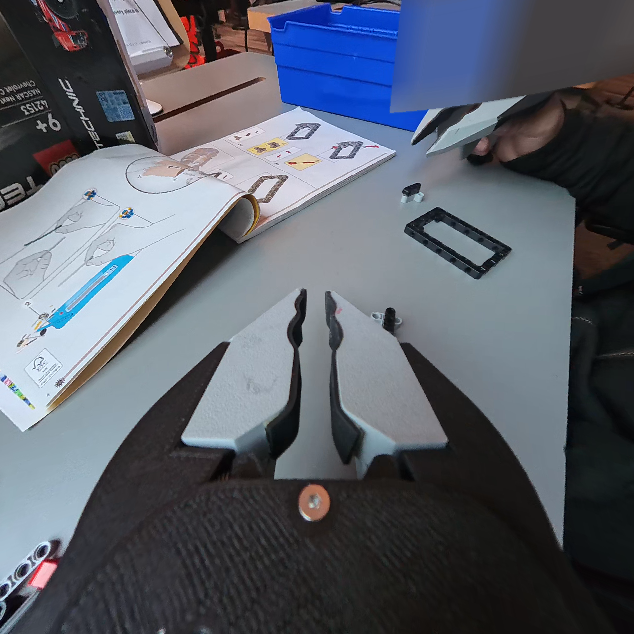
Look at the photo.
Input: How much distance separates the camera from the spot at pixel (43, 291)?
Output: ~20.4 centimeters
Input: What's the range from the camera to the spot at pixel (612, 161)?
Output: ~29.0 centimeters
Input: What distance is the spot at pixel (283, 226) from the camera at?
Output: ~27.6 centimeters
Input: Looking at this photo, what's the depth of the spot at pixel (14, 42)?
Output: ~21.6 centimeters
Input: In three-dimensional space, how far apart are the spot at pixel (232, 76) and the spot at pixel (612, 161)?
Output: ~65.7 centimeters
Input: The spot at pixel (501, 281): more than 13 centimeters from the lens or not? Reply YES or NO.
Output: YES
